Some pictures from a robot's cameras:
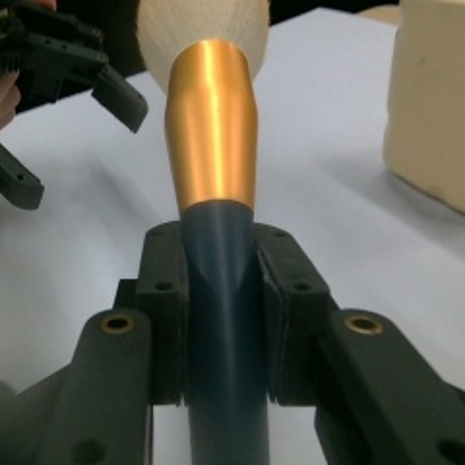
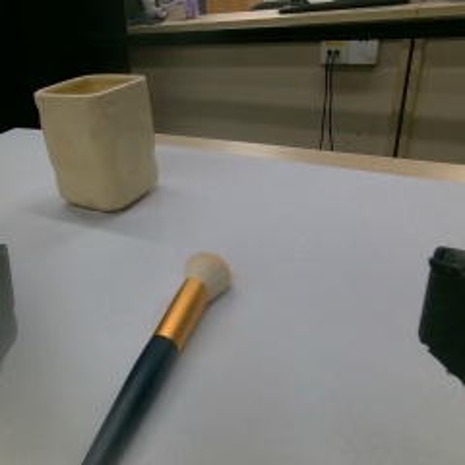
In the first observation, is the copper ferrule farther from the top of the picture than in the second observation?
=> No
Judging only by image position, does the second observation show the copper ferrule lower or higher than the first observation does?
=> Lower
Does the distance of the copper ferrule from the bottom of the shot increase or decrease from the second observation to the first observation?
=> Increase
